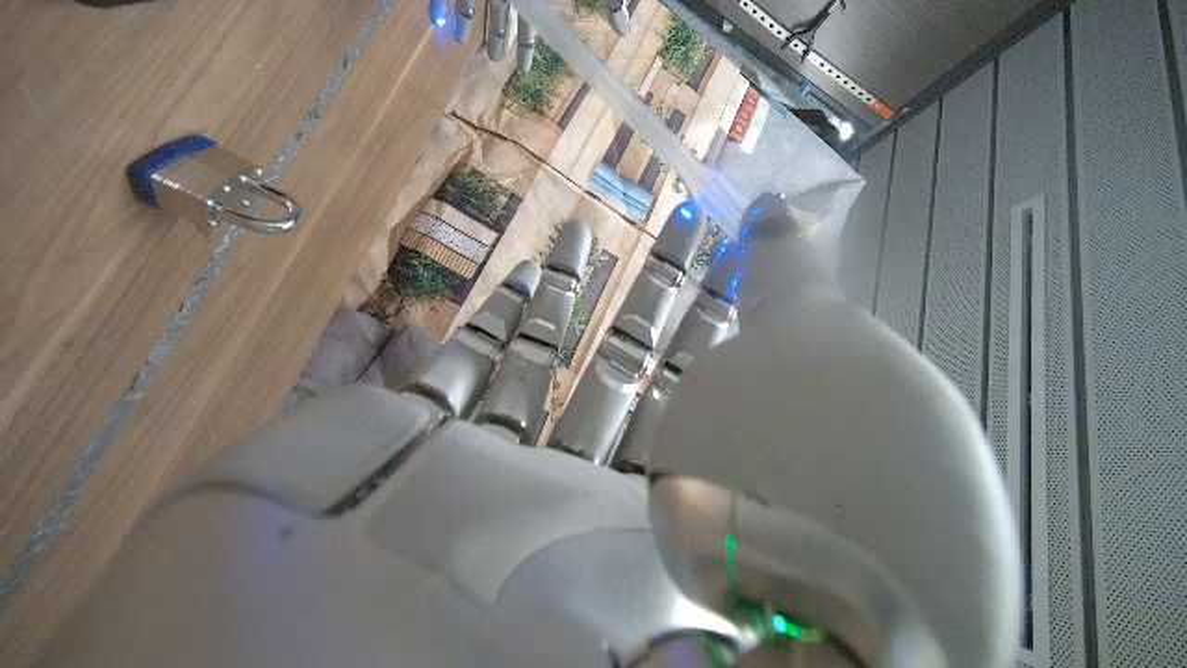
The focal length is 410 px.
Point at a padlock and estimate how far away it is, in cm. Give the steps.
Pixel: (191, 177)
Opposite edges: (198, 224), (233, 155)
Apparent size = √((233 − 198)² + (224 − 155)²) = 77 px
Real size ≈ 5.0 cm
Depth = focal length × real size ÷ apparent size = 410 × 5.0 ÷ 77 = 26.6 cm
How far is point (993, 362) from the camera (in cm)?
122.2
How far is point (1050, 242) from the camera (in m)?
1.20
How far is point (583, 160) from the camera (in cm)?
74.9
